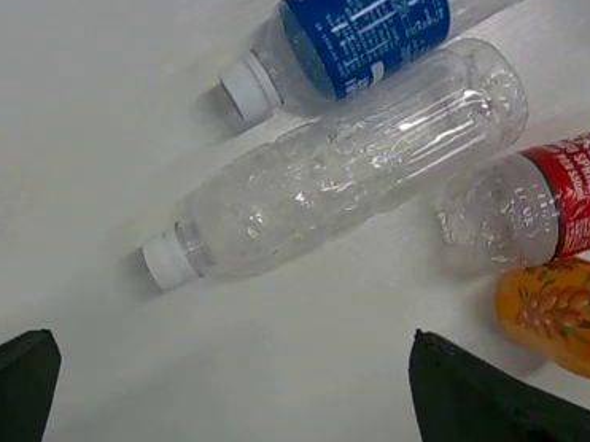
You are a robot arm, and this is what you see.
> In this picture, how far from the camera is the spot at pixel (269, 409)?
36.7 cm
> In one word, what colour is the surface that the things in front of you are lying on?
White
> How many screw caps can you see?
You can see two screw caps.
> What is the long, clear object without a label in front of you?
An empty plastic bottle
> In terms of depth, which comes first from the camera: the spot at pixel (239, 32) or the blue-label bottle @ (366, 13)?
the blue-label bottle @ (366, 13)
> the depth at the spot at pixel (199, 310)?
36.0 cm
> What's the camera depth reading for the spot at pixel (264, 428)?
36.7 cm
